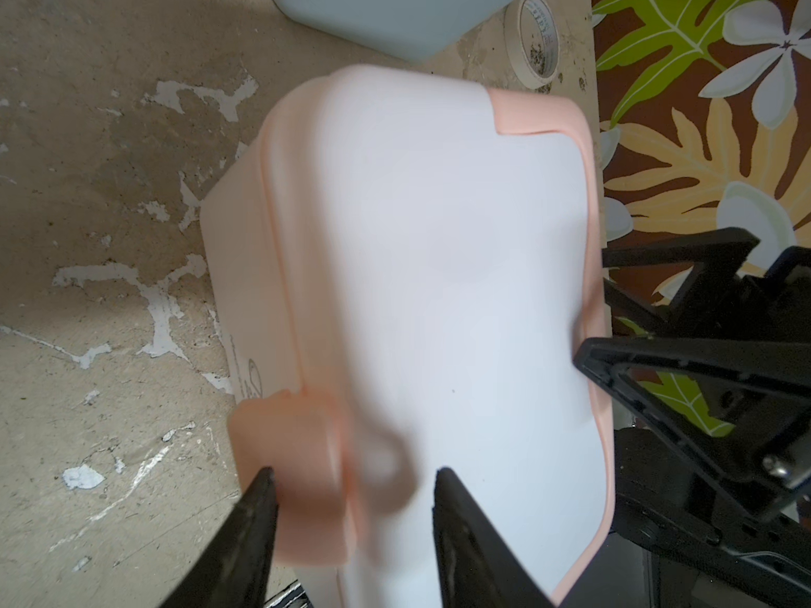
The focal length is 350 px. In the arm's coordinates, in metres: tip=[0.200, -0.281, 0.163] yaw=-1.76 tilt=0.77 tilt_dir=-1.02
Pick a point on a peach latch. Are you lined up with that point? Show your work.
Peach latch: pixel (287, 458)
Going straight down, the gripper lands at: (357, 489)
Error right in the picture ≈ -0.017 m
Error up in the picture ≈ 0.009 m
Picture right, in the arm's axes = (cos(yaw), sin(yaw)) = (cos(-1.76), sin(-1.76)) = (-0.188, -0.982)
Picture up, in the arm's axes = (-sin(yaw), cos(yaw)) = (0.982, -0.188)
Move = error right · picture right + error up · picture up = -0.017 · (-0.188, -0.982) + 0.009 · (0.982, -0.188) = (0.012, 0.015) m
New position = tip + move = (0.200, -0.281) + (0.012, 0.015) = (0.212, -0.266) m
Distance to move = √(0.012² + 0.015²) = 0.019 m
Lined up (within 0.02 m)? 0.019 < 0.02, so yes
